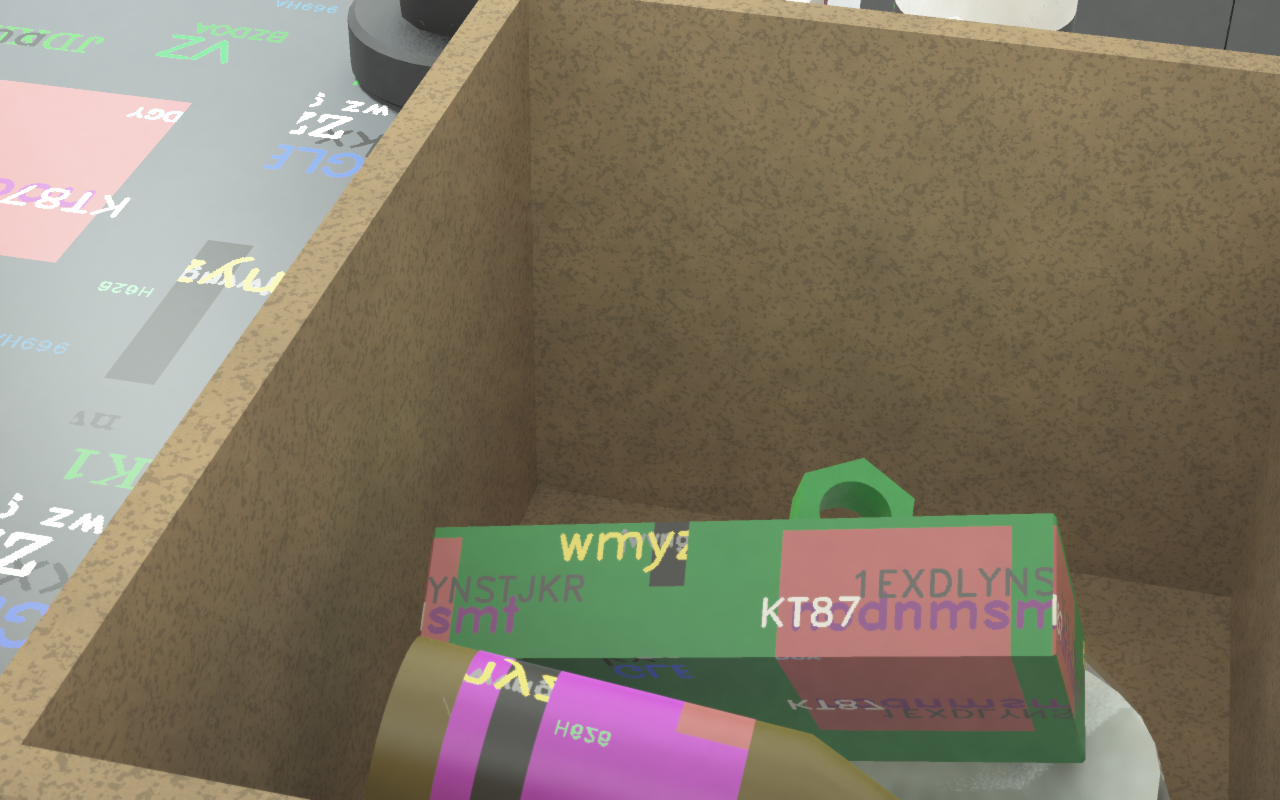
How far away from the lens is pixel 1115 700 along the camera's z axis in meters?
0.60

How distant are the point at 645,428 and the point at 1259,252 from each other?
0.24 meters

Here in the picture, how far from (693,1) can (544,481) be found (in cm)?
22.0

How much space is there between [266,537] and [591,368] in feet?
0.90

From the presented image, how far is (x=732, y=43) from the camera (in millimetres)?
711

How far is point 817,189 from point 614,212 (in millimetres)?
76

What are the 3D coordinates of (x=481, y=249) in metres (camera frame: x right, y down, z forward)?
(-0.054, -0.051, 0.708)

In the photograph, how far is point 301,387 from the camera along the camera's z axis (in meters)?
0.55

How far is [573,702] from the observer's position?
19.09 inches

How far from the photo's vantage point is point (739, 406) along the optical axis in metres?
0.80

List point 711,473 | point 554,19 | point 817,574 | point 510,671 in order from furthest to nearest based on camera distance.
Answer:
point 711,473
point 554,19
point 817,574
point 510,671

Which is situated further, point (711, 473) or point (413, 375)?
point (711, 473)

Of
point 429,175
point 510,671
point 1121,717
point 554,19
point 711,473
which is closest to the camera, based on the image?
point 510,671

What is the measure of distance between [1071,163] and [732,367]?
15.3 centimetres

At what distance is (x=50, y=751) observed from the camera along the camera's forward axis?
420 mm

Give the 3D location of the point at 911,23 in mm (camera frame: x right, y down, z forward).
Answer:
(91, -126, 699)

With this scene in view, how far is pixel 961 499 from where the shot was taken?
31.41 inches

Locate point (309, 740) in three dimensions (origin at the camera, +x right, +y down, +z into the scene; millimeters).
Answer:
(-95, 98, 604)

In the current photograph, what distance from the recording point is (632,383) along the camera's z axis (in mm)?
803

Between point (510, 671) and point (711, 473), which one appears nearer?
point (510, 671)

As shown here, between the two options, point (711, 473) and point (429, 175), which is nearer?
point (429, 175)

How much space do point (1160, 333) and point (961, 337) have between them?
7.0cm

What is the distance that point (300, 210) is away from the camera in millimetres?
1025
